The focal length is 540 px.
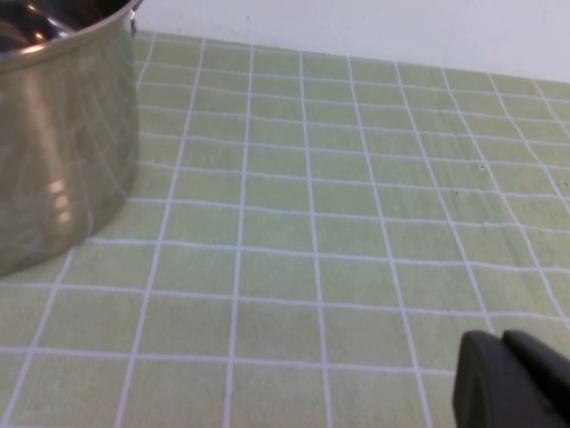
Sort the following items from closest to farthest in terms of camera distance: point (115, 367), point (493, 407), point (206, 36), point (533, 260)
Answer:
point (493, 407)
point (115, 367)
point (533, 260)
point (206, 36)

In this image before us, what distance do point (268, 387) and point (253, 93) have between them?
0.292 meters

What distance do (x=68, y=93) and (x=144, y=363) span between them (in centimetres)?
13.6

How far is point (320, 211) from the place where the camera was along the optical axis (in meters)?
0.378

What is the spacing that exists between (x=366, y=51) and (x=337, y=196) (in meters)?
0.243

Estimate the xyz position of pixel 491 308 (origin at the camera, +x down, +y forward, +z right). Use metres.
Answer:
(0.051, 0.335, 0.128)

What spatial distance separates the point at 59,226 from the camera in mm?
300

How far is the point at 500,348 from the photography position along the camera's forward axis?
10.5cm

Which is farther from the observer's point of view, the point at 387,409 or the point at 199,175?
the point at 199,175

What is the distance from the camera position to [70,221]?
30.6cm

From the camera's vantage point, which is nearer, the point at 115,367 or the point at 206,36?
the point at 115,367

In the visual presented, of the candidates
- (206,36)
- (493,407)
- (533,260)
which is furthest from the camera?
(206,36)

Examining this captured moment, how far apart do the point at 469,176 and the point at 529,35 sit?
224 mm

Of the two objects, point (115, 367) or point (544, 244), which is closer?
point (115, 367)

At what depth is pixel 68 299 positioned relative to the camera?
294 mm

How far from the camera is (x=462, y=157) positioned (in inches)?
17.94

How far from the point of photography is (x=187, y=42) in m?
0.539

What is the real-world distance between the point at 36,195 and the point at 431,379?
0.744 ft

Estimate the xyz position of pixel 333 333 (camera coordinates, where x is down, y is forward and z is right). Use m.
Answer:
(0.060, 0.303, 0.028)

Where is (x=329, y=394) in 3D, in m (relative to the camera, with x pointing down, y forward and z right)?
(0.086, 0.275, 0.024)

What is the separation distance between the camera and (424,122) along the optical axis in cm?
48.9

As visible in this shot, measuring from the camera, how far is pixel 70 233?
0.310 metres

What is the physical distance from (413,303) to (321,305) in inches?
2.26
